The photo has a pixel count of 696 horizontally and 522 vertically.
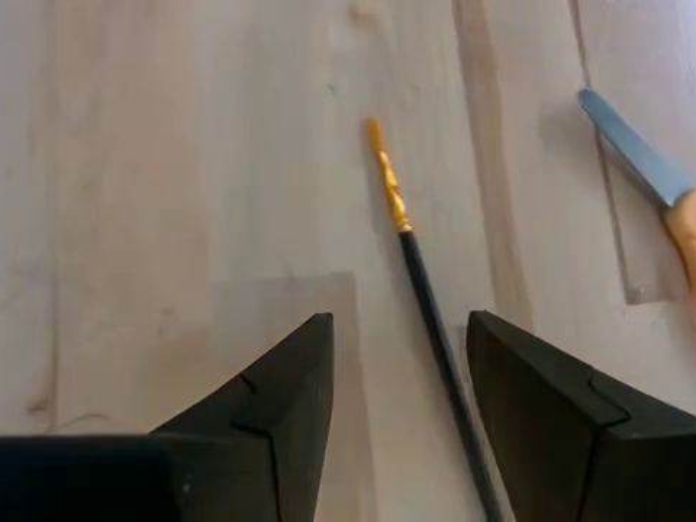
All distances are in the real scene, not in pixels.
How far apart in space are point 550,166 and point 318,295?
8.8 cm

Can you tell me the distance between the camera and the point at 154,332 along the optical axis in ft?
0.461

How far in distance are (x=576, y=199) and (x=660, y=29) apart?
0.245 feet

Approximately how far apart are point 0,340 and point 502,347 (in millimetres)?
139

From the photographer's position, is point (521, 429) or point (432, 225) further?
point (432, 225)

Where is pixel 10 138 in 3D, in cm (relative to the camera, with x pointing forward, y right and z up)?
(14.7, -10.4, 3.8)

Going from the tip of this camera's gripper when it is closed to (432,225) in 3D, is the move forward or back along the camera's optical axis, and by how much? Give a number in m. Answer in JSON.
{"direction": "forward", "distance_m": 0.041}

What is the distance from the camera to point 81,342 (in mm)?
139

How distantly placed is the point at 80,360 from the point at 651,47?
0.706 feet

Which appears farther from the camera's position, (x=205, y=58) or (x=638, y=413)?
(x=205, y=58)

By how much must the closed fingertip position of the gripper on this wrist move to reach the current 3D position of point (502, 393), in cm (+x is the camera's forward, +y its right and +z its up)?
(-2.4, 1.3, -0.7)

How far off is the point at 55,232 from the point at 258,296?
0.064 metres

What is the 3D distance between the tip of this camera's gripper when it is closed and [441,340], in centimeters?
3.8

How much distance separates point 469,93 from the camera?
157 millimetres

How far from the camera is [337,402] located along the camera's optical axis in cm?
14.0

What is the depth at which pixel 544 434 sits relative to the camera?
0.231 feet

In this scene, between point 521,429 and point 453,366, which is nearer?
point 521,429

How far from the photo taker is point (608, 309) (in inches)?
5.83

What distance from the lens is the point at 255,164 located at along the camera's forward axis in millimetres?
150

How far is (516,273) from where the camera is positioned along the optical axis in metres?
0.148

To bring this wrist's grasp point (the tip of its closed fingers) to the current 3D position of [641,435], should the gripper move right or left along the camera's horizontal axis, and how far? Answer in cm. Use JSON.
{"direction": "right", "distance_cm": 2.0}

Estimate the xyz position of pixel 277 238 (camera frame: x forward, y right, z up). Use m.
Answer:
(0.147, -0.021, 0.007)

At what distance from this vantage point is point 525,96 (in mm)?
158

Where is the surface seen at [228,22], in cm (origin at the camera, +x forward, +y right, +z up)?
(15.7, -4.0, 7.9)

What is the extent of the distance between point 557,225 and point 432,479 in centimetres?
8.8
